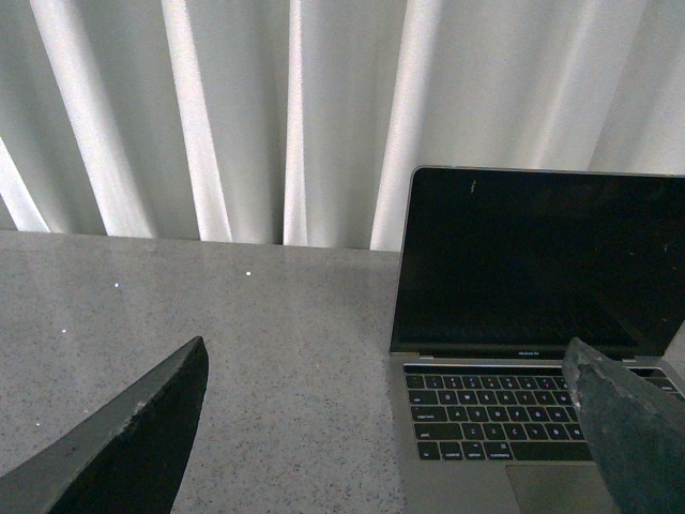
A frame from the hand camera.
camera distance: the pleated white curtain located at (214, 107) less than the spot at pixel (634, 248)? no
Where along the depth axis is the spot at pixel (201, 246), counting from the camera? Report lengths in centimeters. around 63.0 centimeters
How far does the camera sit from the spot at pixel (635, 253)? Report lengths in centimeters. around 38.7 centimeters
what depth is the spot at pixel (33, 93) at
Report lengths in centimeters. around 56.1 centimeters
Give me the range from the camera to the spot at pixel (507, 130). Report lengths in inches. around 22.6 inches
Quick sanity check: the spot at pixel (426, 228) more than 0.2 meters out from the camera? yes
